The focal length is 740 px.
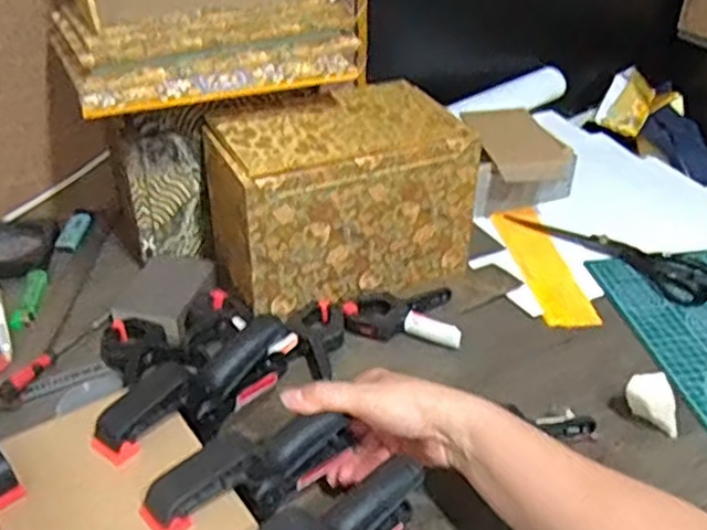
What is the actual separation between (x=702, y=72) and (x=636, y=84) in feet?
0.441

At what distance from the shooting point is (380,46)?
4.417ft

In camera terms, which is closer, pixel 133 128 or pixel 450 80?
pixel 133 128

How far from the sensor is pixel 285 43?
0.700 metres

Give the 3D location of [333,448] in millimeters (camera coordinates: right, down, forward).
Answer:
(-16, 141, 570)

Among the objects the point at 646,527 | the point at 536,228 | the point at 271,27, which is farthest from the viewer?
the point at 536,228

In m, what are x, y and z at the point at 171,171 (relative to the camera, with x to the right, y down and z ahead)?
(-0.180, -0.093, 0.737)

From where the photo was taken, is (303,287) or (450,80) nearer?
(303,287)

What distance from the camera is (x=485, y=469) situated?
1.607 feet

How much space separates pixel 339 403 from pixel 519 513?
0.140 m

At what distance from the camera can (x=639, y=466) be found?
600 mm

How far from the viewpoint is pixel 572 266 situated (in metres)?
0.811

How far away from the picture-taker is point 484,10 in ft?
4.307

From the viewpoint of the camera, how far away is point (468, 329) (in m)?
0.712

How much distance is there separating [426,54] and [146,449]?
1043mm

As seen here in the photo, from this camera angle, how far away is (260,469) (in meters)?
0.495

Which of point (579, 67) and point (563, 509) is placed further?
point (579, 67)

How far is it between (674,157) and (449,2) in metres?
0.469

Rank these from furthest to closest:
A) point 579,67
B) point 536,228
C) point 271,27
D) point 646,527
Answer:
1. point 579,67
2. point 536,228
3. point 271,27
4. point 646,527

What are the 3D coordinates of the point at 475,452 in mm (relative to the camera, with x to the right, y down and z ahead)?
(81, 124, 492)

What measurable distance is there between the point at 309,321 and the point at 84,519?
30.2 cm

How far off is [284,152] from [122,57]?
0.158 metres

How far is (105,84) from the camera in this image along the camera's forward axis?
0.638 meters
